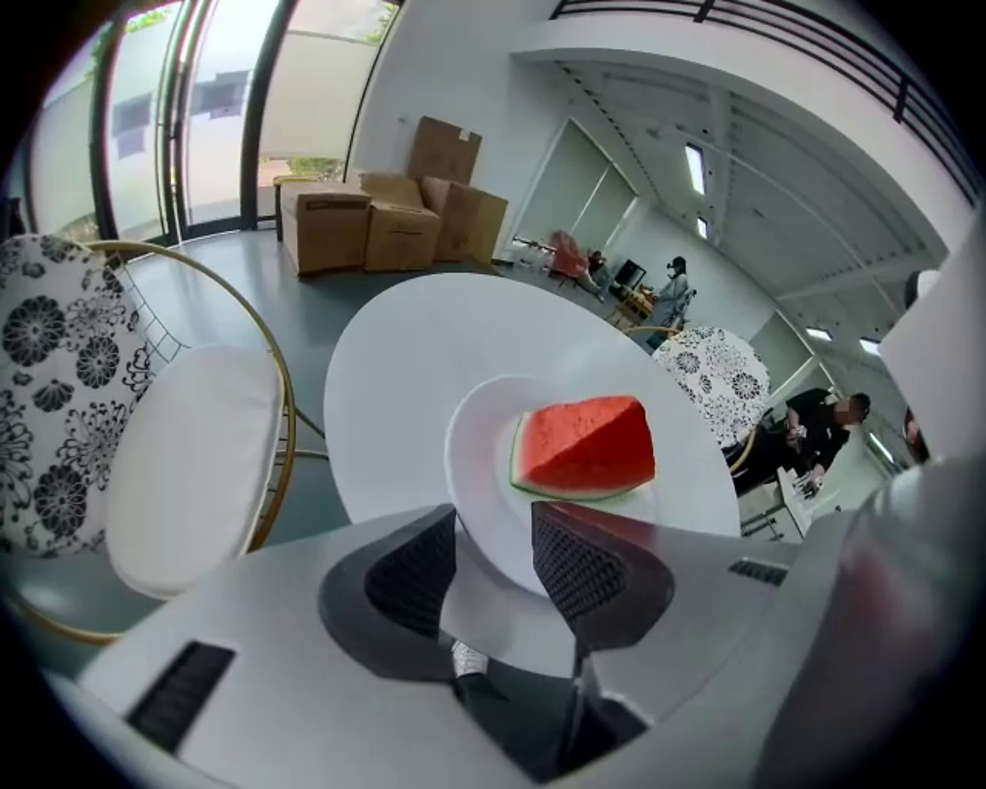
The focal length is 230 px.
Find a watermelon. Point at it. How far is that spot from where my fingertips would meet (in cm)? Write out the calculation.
Where the fingertips would meet: at (510, 499), depth ~ 11.0 cm
Watermelon: at (586, 449), depth ~ 12.7 cm
Ahead = object depth - fingertip depth = 12.7 - 11.0 = 1.7 cm
Right of the fingertips ~ 4.5 cm
Down from the fingertips ~ -2.1 cm
Distance = sqrt(ahead**2 + right**2 + down**2) = sqrt(1.7**2 + 4.5**2 + (-2.1)**2) = 5.2 cm
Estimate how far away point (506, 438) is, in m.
0.165
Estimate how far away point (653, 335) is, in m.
3.633
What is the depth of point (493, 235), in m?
2.734
